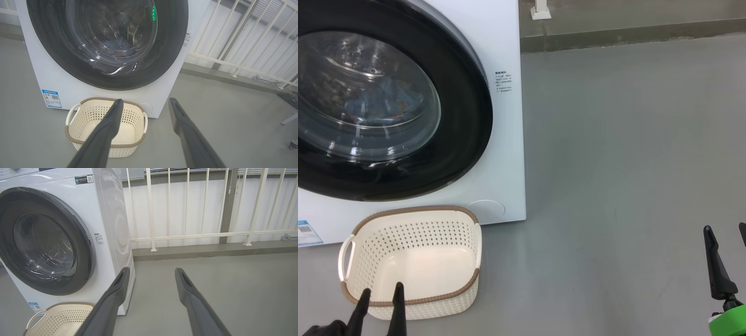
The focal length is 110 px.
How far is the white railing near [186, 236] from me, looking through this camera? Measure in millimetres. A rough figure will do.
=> 1285 mm
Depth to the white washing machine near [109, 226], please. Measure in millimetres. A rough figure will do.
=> 494 mm
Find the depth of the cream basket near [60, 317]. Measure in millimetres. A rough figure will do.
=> 603 mm
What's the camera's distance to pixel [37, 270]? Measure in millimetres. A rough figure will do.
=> 536 mm
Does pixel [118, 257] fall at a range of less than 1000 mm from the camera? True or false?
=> True
